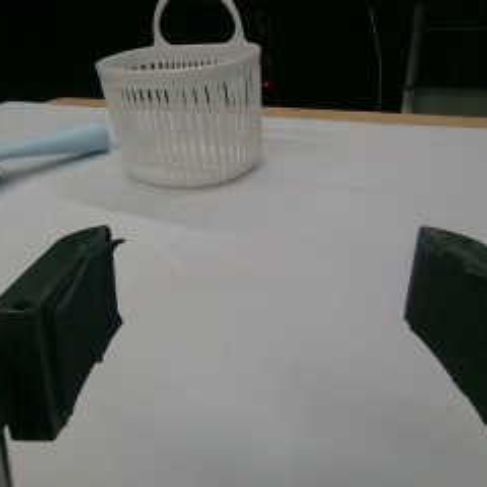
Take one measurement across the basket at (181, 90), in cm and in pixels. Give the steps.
True size ≈ 12.1 cm
Edges: (104, 93), (260, 93)
Size in the image = 260 - 104 = 156 px
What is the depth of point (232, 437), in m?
0.168
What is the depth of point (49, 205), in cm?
36.0
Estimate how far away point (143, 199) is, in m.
0.349
